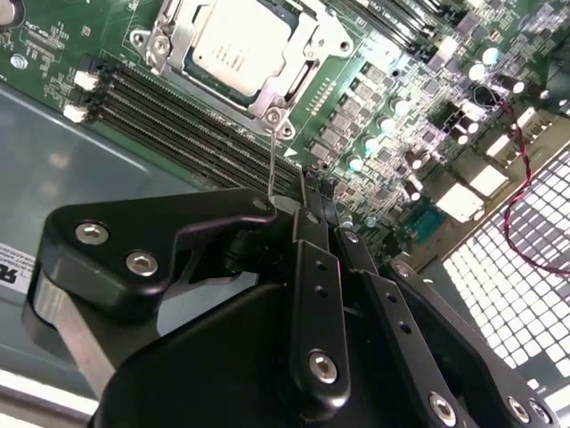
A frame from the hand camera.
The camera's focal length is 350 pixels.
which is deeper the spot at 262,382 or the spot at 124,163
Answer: spot at 124,163
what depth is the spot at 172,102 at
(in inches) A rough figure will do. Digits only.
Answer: 8
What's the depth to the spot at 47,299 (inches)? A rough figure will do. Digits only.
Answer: 3
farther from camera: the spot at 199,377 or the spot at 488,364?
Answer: spot at 488,364
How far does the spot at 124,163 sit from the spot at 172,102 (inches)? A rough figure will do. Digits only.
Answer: 2
